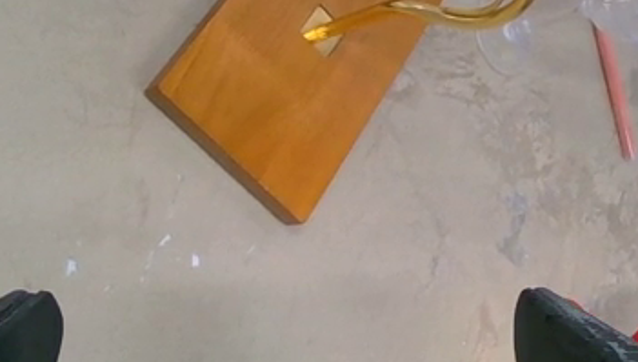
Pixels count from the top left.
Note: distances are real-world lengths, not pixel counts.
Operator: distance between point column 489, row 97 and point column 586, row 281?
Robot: About 18.3 cm, straight-line.
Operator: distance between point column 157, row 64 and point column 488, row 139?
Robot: About 27.4 cm, straight-line.
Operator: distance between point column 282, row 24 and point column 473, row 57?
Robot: About 18.9 cm, straight-line.
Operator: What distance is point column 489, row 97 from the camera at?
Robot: The depth is 60.4 cm.
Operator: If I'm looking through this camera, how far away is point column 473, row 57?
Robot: Close to 59.7 cm.
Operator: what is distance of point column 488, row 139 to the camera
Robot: It's about 60.0 cm away.
